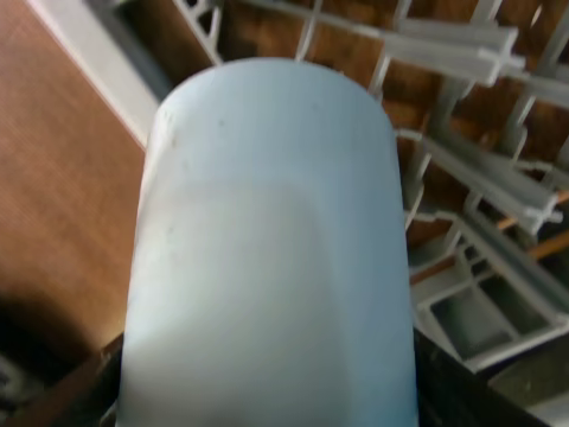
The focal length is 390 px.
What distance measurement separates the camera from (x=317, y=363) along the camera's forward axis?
0.212ft

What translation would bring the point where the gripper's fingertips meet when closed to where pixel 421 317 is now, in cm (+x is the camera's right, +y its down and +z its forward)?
(8.3, 2.6, 12.9)

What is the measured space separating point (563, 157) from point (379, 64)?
112mm

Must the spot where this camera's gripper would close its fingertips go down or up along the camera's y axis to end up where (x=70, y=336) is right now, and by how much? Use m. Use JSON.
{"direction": "down", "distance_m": 0.047}

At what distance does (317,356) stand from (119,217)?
17.9cm

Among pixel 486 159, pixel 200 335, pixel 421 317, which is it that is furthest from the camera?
pixel 421 317

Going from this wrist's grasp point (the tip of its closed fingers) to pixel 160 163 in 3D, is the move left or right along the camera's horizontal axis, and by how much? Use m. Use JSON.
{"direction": "left", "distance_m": 0.023}

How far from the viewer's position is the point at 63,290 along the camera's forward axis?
230mm

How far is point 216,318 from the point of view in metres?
0.066

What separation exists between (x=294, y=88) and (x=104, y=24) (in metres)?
0.103

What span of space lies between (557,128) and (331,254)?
7.81 inches

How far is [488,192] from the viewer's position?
0.139 m

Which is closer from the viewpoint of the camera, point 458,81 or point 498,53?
point 498,53

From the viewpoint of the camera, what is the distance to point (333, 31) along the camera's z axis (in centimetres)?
17.1

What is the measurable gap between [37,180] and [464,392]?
0.214m

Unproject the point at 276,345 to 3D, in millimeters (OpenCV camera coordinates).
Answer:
(-1, 22, 64)

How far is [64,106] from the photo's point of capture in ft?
0.599

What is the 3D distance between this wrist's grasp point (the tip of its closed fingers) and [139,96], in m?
0.113

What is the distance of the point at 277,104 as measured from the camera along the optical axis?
0.257 ft

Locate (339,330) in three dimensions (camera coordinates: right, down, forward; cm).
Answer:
(1.0, 2.0, 6.7)

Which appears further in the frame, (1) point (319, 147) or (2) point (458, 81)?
(2) point (458, 81)

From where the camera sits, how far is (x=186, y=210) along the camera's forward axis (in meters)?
0.075

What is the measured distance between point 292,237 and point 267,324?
0.016 m

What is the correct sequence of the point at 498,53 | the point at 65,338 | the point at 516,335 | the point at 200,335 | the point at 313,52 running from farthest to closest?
1. the point at 65,338
2. the point at 516,335
3. the point at 313,52
4. the point at 498,53
5. the point at 200,335

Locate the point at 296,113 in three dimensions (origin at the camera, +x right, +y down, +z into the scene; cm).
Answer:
(0.2, -2.0, 7.8)

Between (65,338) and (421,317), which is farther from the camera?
(65,338)

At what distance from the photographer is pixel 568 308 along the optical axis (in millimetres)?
144
